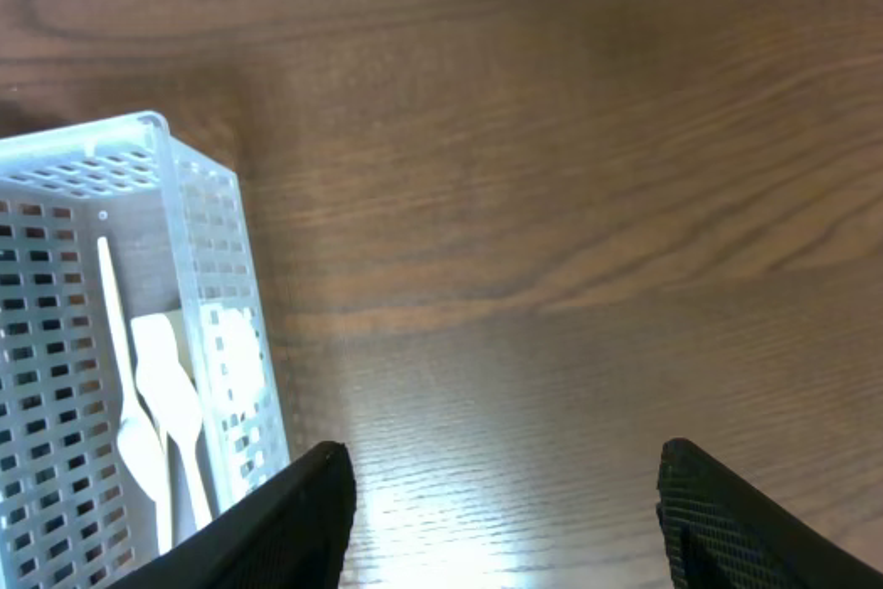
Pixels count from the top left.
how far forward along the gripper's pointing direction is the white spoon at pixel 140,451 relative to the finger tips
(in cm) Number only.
19.0
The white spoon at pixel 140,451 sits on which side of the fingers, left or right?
left
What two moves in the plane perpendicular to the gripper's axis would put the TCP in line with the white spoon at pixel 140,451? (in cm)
left 22.3 / down 16.4
